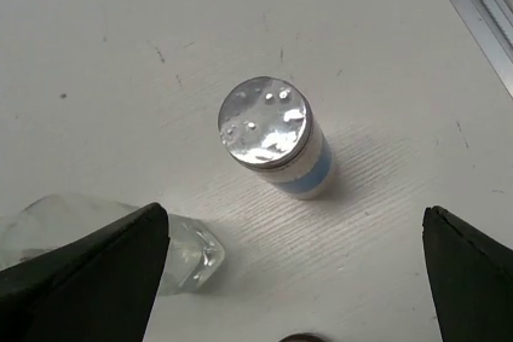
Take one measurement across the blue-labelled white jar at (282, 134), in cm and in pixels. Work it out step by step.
Actual size ≈ 5.2 cm
Opposite edges: (249, 168), (310, 107)
Apparent size = √((310 - 249)² + (168 - 107)²) = 86 px
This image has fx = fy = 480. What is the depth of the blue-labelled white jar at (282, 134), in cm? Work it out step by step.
Depth = focal length × actual size / apparent size = 480 × 5.2 / 86 = 29.0 cm
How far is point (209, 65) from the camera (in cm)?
46.9
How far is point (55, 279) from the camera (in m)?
0.087
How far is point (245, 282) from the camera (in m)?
0.419
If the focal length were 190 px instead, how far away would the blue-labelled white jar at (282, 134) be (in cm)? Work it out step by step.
Depth = focal length × actual size / apparent size = 190 × 5.2 / 86 = 11.5 cm
